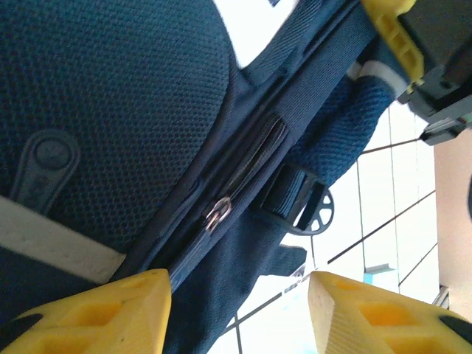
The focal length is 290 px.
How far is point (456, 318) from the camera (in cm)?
6.4
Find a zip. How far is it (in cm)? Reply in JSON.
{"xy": [268, 139], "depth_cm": 13.7}
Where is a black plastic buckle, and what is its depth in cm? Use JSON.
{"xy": [313, 198], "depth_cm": 14.9}
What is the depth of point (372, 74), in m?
0.166
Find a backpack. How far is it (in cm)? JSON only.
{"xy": [161, 151], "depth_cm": 10.1}
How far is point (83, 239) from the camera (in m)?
0.088
